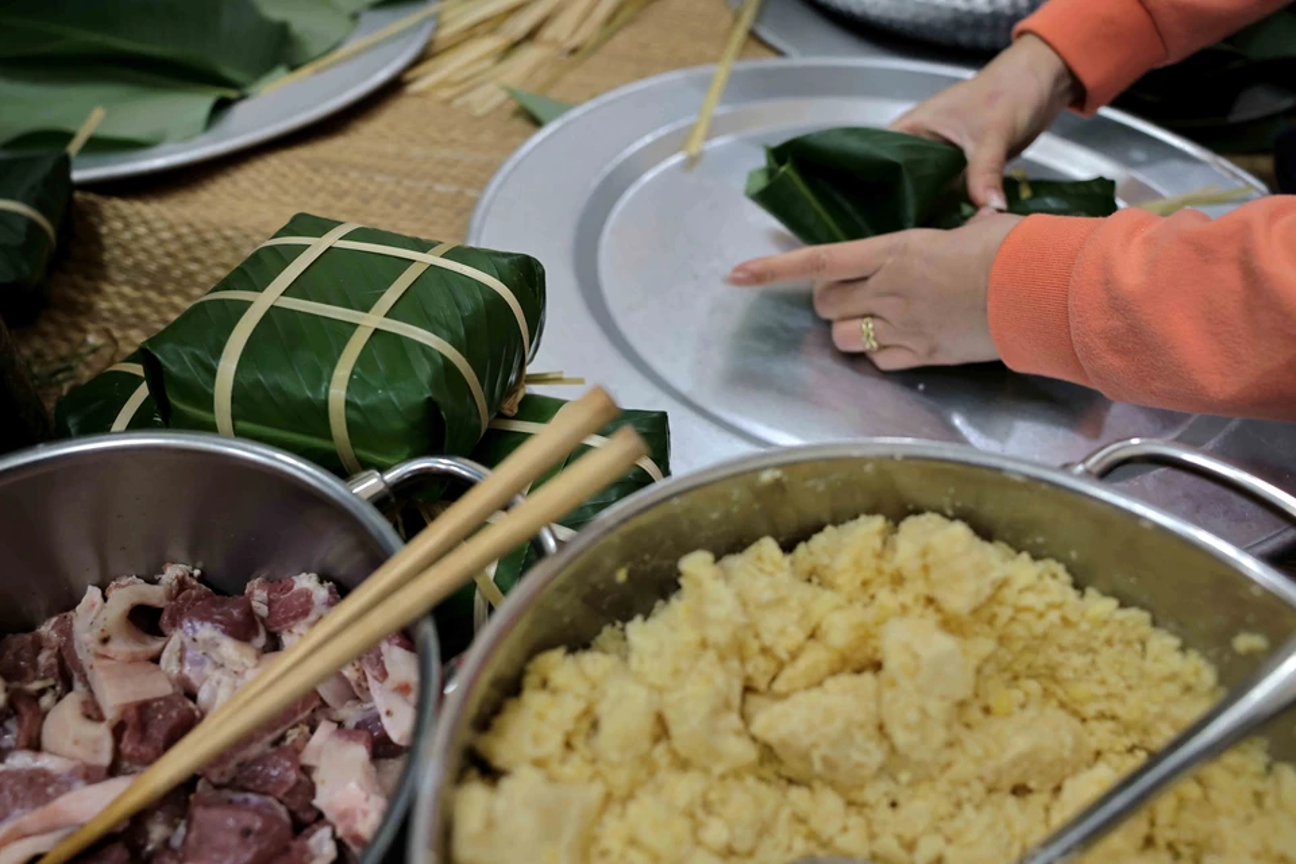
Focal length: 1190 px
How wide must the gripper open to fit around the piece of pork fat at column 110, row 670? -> Around 2.4 centimetres
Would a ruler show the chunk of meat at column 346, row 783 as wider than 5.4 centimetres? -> No
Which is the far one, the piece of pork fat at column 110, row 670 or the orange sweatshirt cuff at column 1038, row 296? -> The orange sweatshirt cuff
